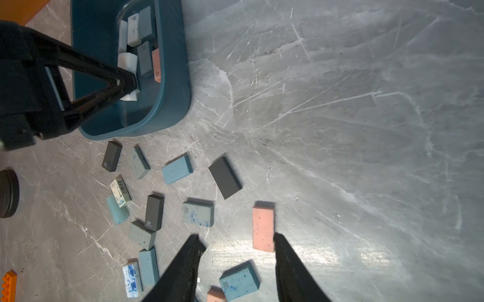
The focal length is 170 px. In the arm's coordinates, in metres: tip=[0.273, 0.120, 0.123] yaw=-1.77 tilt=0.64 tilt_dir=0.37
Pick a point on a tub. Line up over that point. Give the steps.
Tub: at (173, 79)
Where the gripper would land: (273, 199)
Gap right in the picture ≈ -0.105 m
Gap up in the picture ≈ 0.131 m
Picture right, in the arm's axes = (cos(yaw), sin(yaw)) = (cos(-1.77), sin(-1.77)) = (-0.198, -0.980)
Picture up, in the arm's axes = (-sin(yaw), cos(yaw)) = (0.980, -0.198)
Move = gap right × picture right + gap up × picture up = -0.105 × (-0.198, -0.980) + 0.131 × (0.980, -0.198) = (0.149, 0.077) m
New position = tip + move = (0.273, 0.120) + (0.149, 0.077) = (0.422, 0.197) m
Distance to move = √(0.149² + 0.077²) = 0.168 m
Lined up before the move (within 0.02 m)? 0.168 ≥ 0.02, so no
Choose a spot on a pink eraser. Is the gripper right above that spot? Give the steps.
Pink eraser: at (264, 227)
Where the gripper would land: (273, 199)
Gap right in the picture ≈ -0.009 m
Gap up in the picture ≈ -0.027 m
Picture right, in the arm's axes = (cos(yaw), sin(yaw)) = (cos(-1.77), sin(-1.77)) = (-0.198, -0.980)
Picture up, in the arm's axes = (-sin(yaw), cos(yaw)) = (0.980, -0.198)
Move = gap right × picture right + gap up × picture up = -0.009 × (-0.198, -0.980) + (-0.027) × (0.980, -0.198) = (-0.025, 0.014) m
New position = tip + move = (0.273, 0.120) + (-0.025, 0.014) = (0.248, 0.134) m
Distance to move = √((-0.025)² + 0.014²) = 0.029 m
Lined up (within 0.02 m)? 0.029 ≥ 0.02, so no
